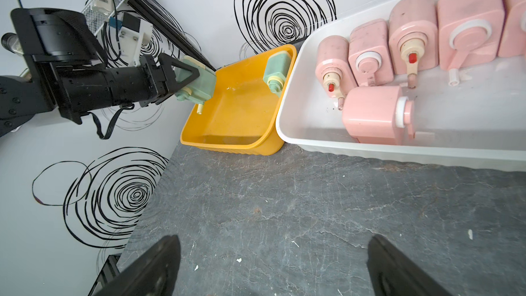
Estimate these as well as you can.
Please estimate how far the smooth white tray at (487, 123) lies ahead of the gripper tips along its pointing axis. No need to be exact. 15 cm
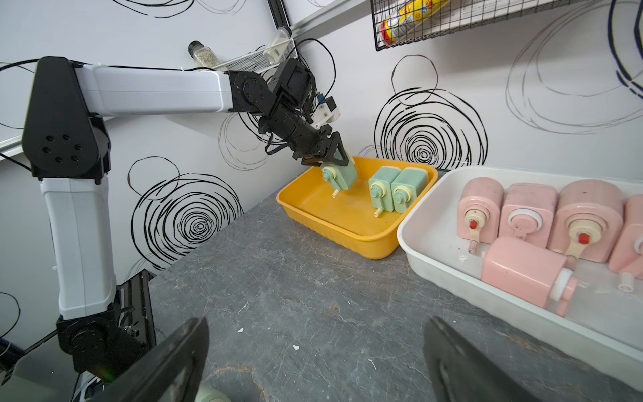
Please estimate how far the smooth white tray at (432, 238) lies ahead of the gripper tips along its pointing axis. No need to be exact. 28 cm
